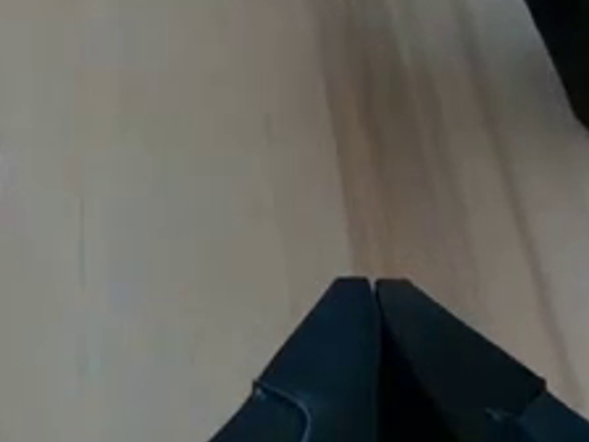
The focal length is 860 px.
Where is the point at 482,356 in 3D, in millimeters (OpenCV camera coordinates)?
(18, 13, 83)

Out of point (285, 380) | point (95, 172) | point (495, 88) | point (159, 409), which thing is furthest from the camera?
point (495, 88)

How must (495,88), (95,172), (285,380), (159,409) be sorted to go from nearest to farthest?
(285,380), (159,409), (95,172), (495,88)

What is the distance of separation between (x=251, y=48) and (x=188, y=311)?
0.286 feet

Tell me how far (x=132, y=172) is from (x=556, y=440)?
0.561ft

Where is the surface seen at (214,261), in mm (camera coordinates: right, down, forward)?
(-20, 10, 215)

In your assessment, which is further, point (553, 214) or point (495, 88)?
point (495, 88)

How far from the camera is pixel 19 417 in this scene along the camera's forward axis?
0.187 meters

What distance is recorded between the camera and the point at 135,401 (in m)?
0.194

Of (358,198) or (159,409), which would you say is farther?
(358,198)

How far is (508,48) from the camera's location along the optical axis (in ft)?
0.898

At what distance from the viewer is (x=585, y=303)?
230 millimetres

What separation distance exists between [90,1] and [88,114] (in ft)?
0.138

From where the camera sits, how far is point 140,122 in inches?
9.13

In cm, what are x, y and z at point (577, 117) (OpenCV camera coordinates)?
(8.7, -3.2, 26.3)

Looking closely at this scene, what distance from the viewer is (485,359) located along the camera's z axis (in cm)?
8.2

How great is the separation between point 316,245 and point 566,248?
71mm

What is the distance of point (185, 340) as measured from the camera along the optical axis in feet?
0.666

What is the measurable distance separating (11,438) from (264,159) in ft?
0.313

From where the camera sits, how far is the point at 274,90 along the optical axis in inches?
9.70

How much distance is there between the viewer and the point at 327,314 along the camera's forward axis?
0.095 metres

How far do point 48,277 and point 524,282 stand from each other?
0.122 m

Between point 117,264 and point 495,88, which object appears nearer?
point 117,264
